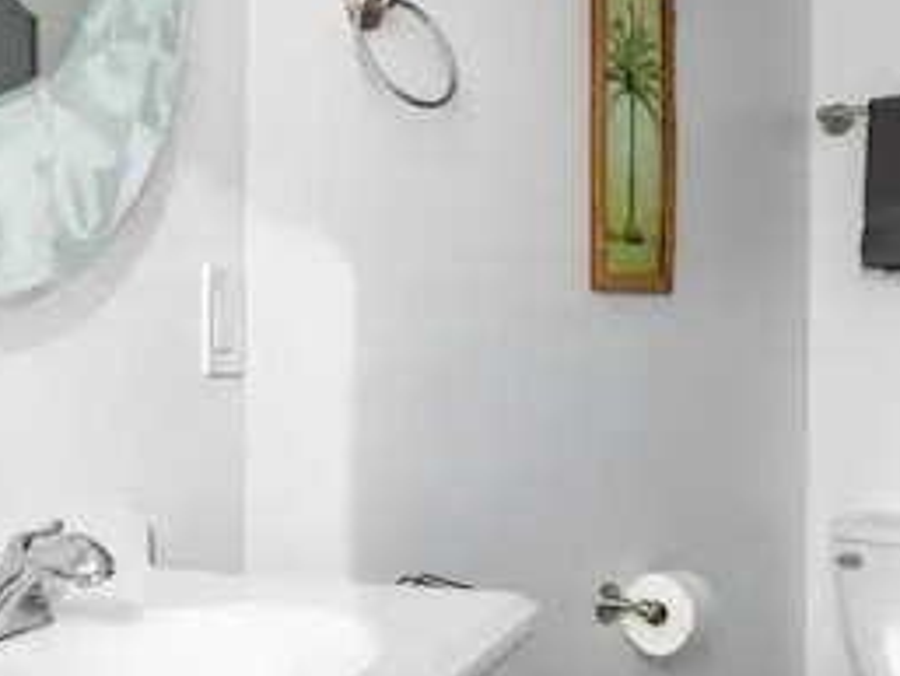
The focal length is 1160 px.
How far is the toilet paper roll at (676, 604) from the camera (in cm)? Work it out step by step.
Opposite edges: (618, 619), (708, 619)
Real size ≈ 14.2 cm
Size in pixels = 708 - 618 = 90 px
Depth = focal length × real size / size in pixels = 1160 × 14.2 / 90 = 183.0 cm
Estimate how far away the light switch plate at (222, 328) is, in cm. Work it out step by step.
Opposite edges: (220, 265), (223, 379)
Real size ≈ 13.4 cm
Size in pixels = √((223 - 220)² + (379 - 265)²) = 114 px
Depth = focal length × real size / size in pixels = 1160 × 13.4 / 114 = 136.4 cm
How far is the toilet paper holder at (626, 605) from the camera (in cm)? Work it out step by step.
Opposite edges: (593, 605), (667, 609)
Real size ≈ 11.7 cm
Size in pixels = √((667 - 593)² + (609 - 605)²) = 74 px
Depth = focal length × real size / size in pixels = 1160 × 11.7 / 74 = 183.4 cm
